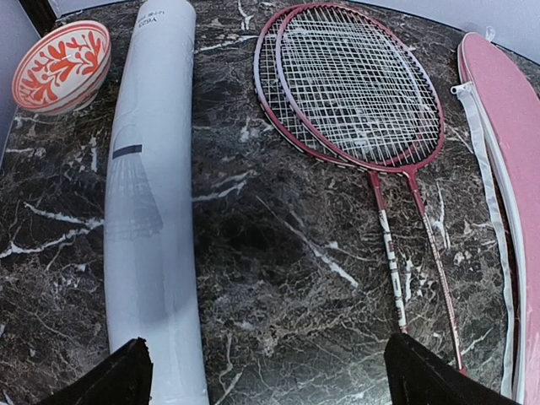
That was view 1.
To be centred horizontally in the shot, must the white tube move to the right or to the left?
right
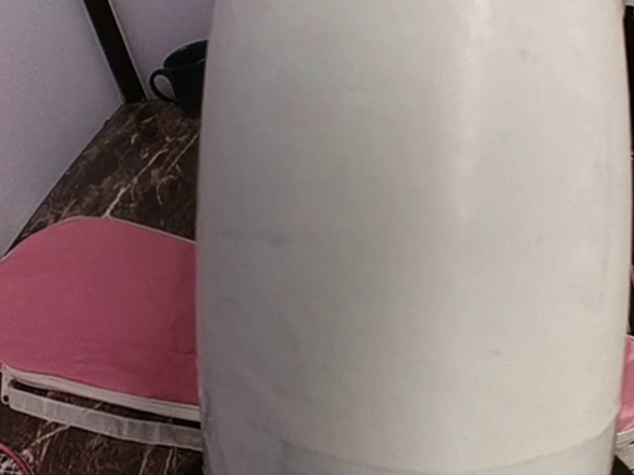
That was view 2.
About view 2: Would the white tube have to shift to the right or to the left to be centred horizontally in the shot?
left
